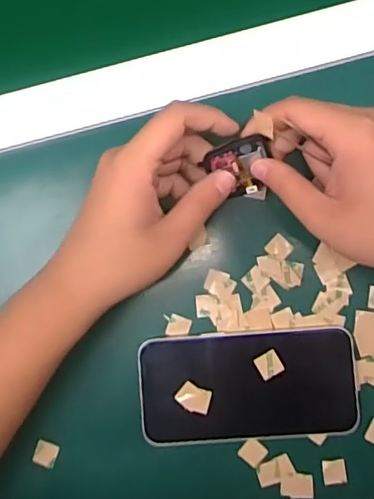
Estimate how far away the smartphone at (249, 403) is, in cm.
36.0
